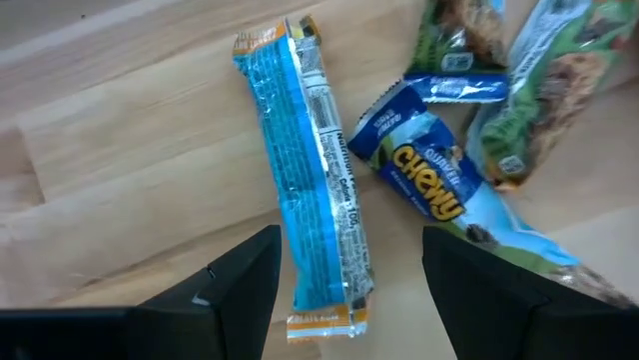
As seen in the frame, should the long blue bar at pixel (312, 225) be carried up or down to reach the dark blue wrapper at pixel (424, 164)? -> Up
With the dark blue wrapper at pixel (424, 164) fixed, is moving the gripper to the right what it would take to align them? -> Yep
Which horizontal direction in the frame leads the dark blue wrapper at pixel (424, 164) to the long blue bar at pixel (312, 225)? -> Left
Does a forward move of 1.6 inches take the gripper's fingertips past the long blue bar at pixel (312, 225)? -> Yep
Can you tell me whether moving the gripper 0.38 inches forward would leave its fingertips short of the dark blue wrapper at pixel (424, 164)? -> Yep
